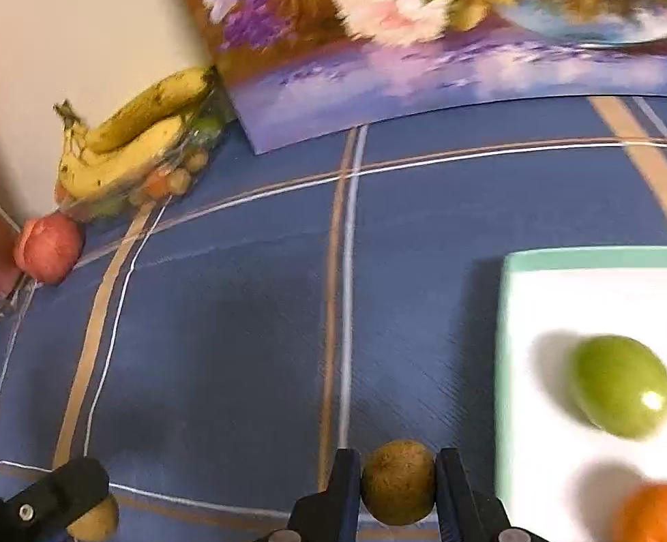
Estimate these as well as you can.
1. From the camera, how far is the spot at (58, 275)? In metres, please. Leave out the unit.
0.392
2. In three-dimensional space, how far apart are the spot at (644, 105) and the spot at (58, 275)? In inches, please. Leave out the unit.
22.8
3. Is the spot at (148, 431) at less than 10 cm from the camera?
No.
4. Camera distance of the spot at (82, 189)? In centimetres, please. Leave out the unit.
37.1
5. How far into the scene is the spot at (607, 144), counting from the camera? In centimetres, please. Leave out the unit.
23.4
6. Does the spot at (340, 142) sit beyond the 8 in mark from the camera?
Yes.
